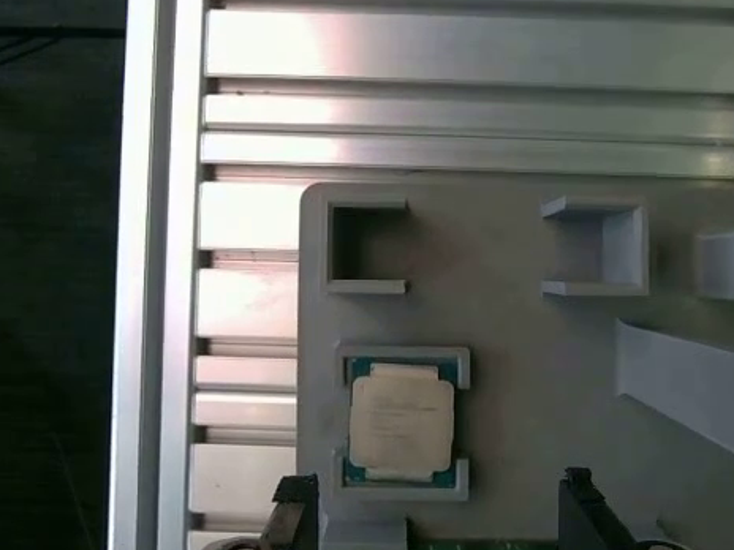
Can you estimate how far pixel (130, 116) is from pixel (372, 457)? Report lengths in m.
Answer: About 0.188 m
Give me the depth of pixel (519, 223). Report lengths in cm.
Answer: About 27.5 cm
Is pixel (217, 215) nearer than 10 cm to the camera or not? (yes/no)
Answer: No
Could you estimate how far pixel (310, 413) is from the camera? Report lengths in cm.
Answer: About 28.2 cm
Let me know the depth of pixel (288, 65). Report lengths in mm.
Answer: About 287 mm
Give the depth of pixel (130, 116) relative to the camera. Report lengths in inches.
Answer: About 11.5 in
